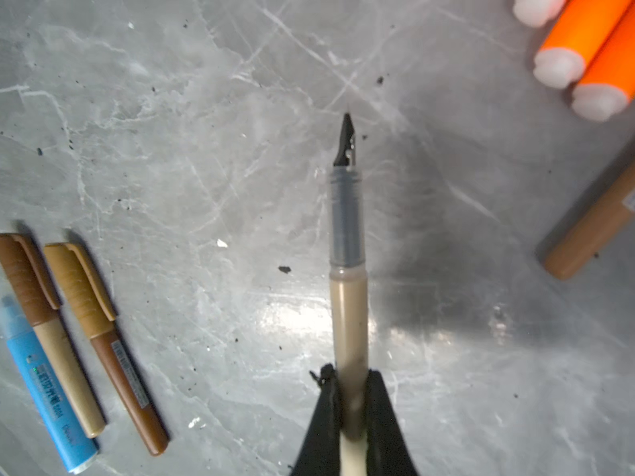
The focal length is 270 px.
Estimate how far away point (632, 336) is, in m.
0.106
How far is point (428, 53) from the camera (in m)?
0.105
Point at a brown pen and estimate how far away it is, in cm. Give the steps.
Pixel: (69, 263)
Endpoints: (60, 243), (164, 451)
Size in pixels = √((164 - 60)² + (451 - 243)²) = 233 px
Real size ≈ 13.4 cm
Distance = focal length × real size / size in pixels = 270 × 13.4 / 233 = 15.5 cm
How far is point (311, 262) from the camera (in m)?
0.132
